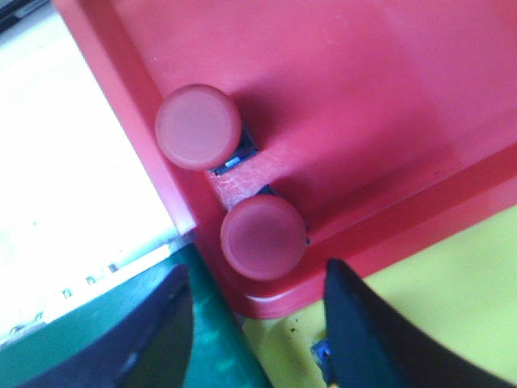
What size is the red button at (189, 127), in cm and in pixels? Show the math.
True size ≈ 3.8 cm
Edge pixels: (155, 127), (241, 127)
Apparent size = 241 - 155 = 86 px
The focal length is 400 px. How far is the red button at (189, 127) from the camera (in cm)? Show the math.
Distance = focal length * true size / apparent size = 400 * 3.8 / 86 = 17.7 cm
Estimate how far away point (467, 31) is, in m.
0.233
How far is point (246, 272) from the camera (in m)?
0.172
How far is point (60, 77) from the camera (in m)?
0.259
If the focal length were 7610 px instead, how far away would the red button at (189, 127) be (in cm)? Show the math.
Distance = focal length * true size / apparent size = 7610 * 3.8 / 86 = 336.3 cm
